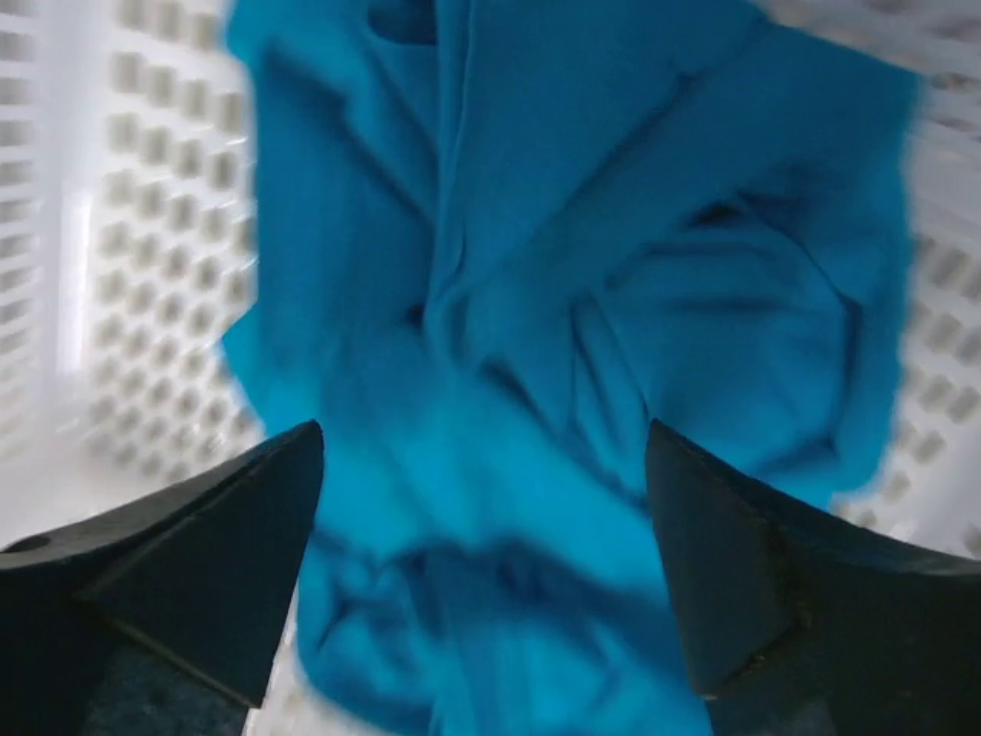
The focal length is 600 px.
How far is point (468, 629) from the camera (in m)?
0.18
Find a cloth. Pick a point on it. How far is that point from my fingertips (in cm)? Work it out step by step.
Where the fingertips would meet: pixel (481, 440), depth ≈ 14.9 cm
Cloth: pixel (557, 226), depth ≈ 13.5 cm
Forward = object depth − fingertip depth = 13.5 − 14.9 = -1.4 cm
Right of the fingertips ≈ 1.8 cm
Down from the fingertips ≈ -4.9 cm
Total distance = √(forward² + right² + down²) = √((-1.4)² + 1.8² + (-4.9)²) = 5.4 cm
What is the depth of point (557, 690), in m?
0.18
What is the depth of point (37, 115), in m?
0.16
